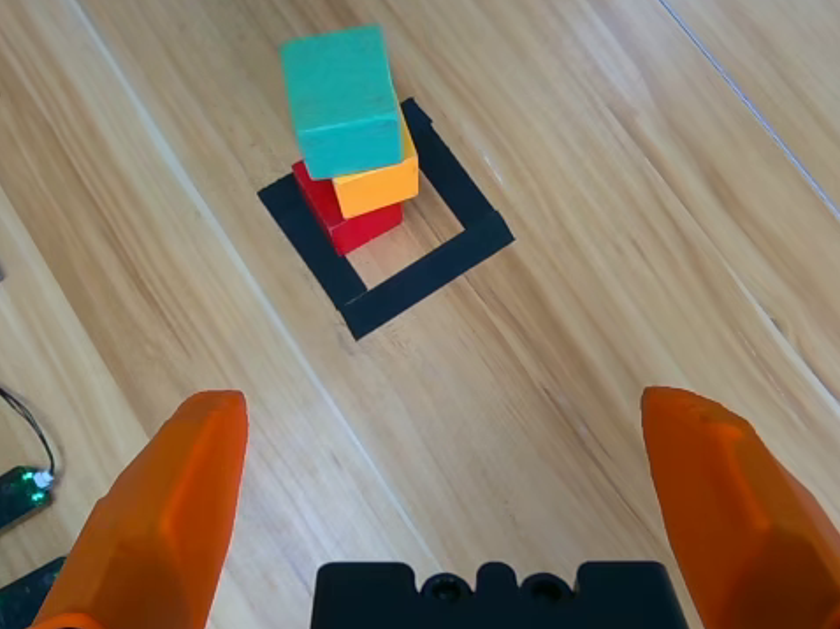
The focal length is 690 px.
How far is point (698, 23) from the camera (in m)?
0.393
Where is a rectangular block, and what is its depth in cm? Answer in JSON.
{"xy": [345, 115], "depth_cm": 26.0}
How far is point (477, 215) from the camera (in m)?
0.377
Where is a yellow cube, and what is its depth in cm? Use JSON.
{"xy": [389, 185], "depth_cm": 31.0}
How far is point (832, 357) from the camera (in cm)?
36.0
